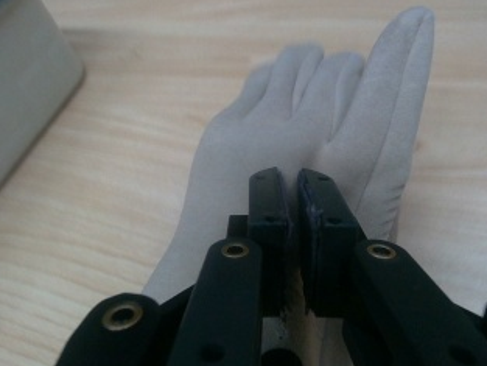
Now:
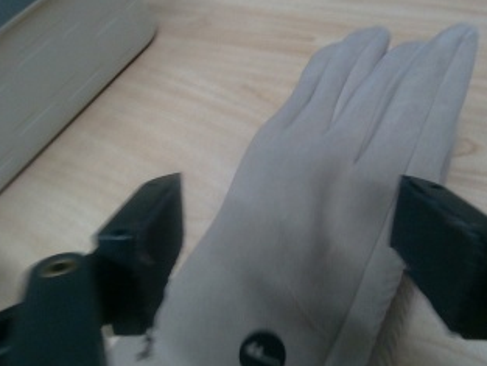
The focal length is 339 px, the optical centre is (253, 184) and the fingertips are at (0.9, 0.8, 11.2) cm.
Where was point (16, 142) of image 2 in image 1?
out of view
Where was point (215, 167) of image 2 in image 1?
[173, 206]
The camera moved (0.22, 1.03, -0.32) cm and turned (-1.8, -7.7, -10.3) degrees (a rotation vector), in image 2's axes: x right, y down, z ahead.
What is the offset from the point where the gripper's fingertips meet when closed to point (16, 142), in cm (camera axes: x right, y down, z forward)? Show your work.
Same point in image 1: out of view, so can't triangulate
Depth ~ 21.0 cm
Right of the camera ~ -14.9 cm
Down from the camera ~ -2.6 cm
Offset = (right, down, depth) - fingertips = (-14.9, -2.6, 21.0) - (0.9, 0.8, 11.2) = (-15.8, -3.4, 9.8) cm
Between the fingers? no
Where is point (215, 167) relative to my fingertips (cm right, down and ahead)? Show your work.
Same point in image 1: (173, 206)
Lens distortion: small
Without the rotation = (173, 206) rotated by (1.8, 7.7, 10.3) degrees = (218, 185)
Shift in y = 185 - 167 = 18 px
Pixels from centre = 185 - 184 = 1 px
Depth = (focal length * move down - pixels from centre * move ahead) / shift = (339 * 1.03 - 1 * (-0.32)) / 18 = (349.17 - (-0.32)) / 18 = 349.49 / 18 = 19.4 cm
Right of the camera = (x - centre x) * depth / focal length = (215 - 253) * 19.4 / 339 = -2.2 cm
Down from the camera = (y - centre y) * depth / focal length = (167 - 184) * 19.4 / 339 = -1.0 cm
Offset = (right, down, depth) - fingertips = (-2.2, -1.0, 19.4) - (0.9, 0.8, 11.2) = (-3.1, -1.8, 8.2) cm
Between the fingers? no
